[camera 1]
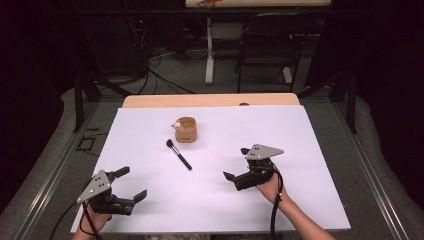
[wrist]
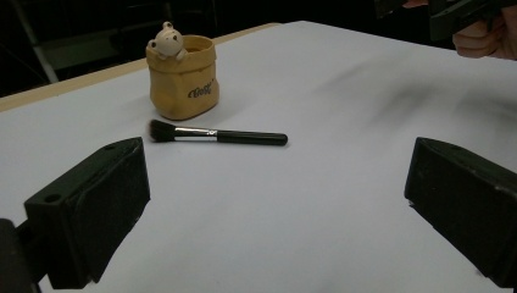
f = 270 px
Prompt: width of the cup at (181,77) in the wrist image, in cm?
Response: 7.2

